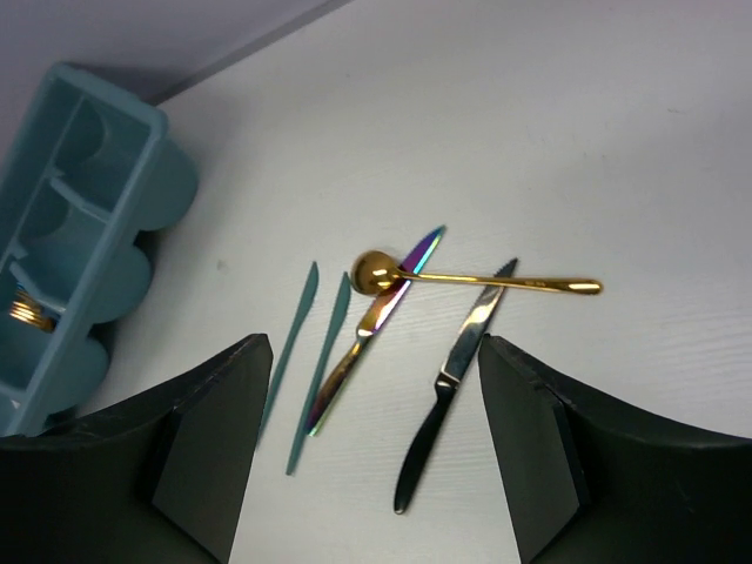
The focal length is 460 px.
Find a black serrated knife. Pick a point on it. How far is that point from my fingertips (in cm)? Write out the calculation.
Where the fingertips would meet: pixel (372, 344), depth ≈ 14.9 cm
Black serrated knife: pixel (463, 351), depth ≈ 35.8 cm
Ahead = object depth - fingertip depth = 35.8 - 14.9 = 20.9 cm
Right of the fingertips ≈ 7.1 cm
Down from the fingertips ≈ 3.5 cm
Total distance = √(ahead² + right² + down²) = √(20.9² + 7.1² + 3.5²) = 22.3 cm
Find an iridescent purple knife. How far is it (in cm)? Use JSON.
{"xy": [388, 300], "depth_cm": 39.8}
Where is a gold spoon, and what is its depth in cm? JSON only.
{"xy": [374, 273], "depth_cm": 40.8}
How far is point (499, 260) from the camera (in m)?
0.360
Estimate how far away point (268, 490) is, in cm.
42.0
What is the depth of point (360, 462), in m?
0.383
